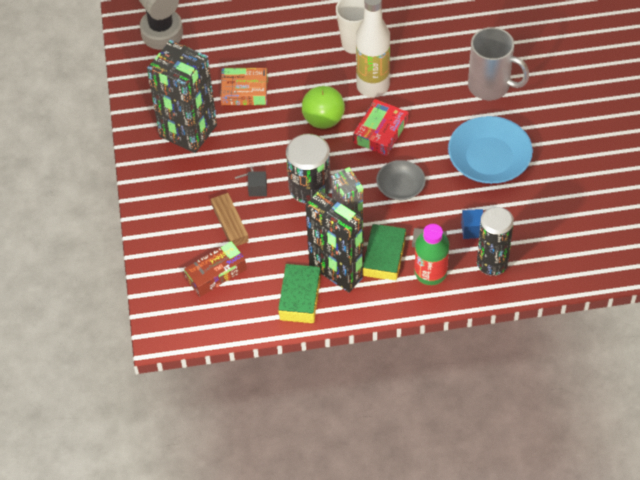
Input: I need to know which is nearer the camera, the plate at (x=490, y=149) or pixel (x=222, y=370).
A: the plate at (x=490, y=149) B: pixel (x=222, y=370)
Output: A
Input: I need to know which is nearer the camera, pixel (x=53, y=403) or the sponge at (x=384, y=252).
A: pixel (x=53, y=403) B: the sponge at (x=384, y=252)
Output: B
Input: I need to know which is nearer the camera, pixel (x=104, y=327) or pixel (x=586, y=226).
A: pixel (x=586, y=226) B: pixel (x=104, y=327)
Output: A
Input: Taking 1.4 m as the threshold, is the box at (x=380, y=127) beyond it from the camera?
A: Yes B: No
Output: A
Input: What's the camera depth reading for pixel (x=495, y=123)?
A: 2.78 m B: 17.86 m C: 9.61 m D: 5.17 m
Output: A
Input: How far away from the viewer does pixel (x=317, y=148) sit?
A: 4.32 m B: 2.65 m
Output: B
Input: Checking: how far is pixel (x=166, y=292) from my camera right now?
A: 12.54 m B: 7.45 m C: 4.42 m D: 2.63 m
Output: D
